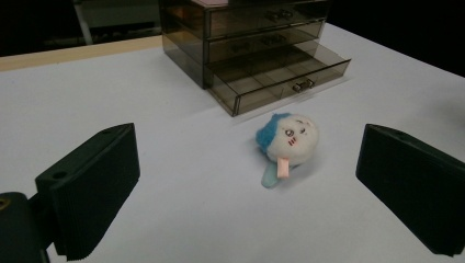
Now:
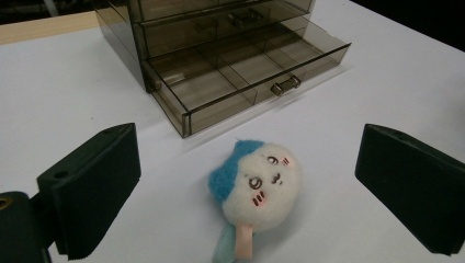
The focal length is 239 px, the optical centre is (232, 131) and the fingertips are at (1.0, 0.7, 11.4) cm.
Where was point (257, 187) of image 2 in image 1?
[290, 135]
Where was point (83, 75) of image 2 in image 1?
[155, 77]
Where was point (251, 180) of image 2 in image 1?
[287, 131]
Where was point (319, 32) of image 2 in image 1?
[326, 52]
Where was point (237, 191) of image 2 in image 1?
[278, 137]
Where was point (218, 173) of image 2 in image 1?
[263, 129]
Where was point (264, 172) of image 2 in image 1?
[295, 127]
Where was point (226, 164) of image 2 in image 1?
[268, 124]
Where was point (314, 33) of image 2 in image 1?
[322, 53]
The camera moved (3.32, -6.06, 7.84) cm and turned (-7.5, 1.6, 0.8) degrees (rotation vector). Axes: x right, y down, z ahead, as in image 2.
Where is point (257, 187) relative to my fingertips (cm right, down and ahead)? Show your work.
Match in image 1: (290, 135)
Lens distortion: small
Without the rotation = (290, 135) rotated by (7.5, -1.6, -0.8) degrees = (283, 103)
Shift in y = 103 - 187 = -84 px
Pixels from centre = 103 - 131 = -28 px
Depth = (focal length × move down - pixels from centre × move ahead) / shift = (239 × (-6.06) - (-28) × 7.84) / (-84) = (-1448.34 - (-219.52)) / (-84) = -1228.82 / (-84) = 14.6 cm
Right of the camera = (x - centre x) × depth / focal length = (257 - 232) × 14.6 / 239 = 1.5 cm
Down from the camera = (y - centre y) × depth / focal length = (187 - 131) × 14.6 / 239 = 3.4 cm
Offset = (right, down, depth) - fingertips = (1.5, 3.4, 14.6) - (1.0, 0.7, 11.4) = (0.5, 2.7, 3.2) cm
Would the fingertips close on that exact spot? no
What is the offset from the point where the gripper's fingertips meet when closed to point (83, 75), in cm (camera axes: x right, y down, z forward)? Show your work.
Match in image 1: (155, 77)
Lens distortion: small
Without the rotation = (155, 77) rotated by (7.5, -1.6, -0.8) degrees = (143, 43)
Shift in x = 143 - 83 = 60 px
Pixels from centre = 143 - 232 = -89 px
Depth = (focal length × move right - pixels from centre × move ahead) / shift = (239 × 3.32 - (-89) × 7.84) / 60 = (793.48 - (-697.76)) / 60 = 1491.24 / 60 = 24.9 cm
Right of the camera ≈ -15.7 cm
Down from the camera ≈ -6.0 cm
Offset = (right, down, depth) - fingertips = (-15.7, -6.0, 24.9) - (1.0, 0.7, 11.4) = (-16.7, -6.7, 13.5) cm
Would the fingertips close on that exact spot? no
